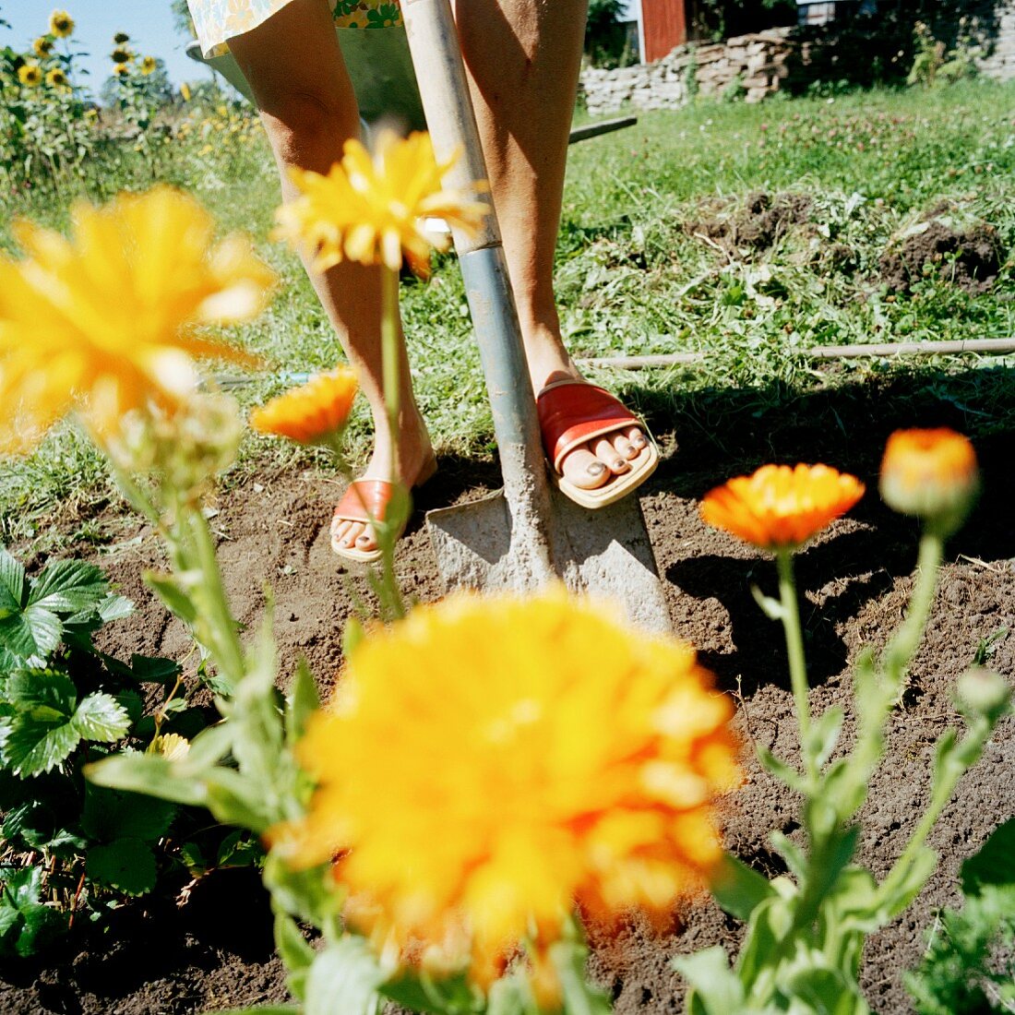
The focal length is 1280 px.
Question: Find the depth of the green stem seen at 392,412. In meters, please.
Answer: Roughly 0.35m.

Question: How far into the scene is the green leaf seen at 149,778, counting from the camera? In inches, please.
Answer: That's 13in.

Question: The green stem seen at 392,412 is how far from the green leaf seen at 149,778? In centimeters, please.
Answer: Roughly 12cm.

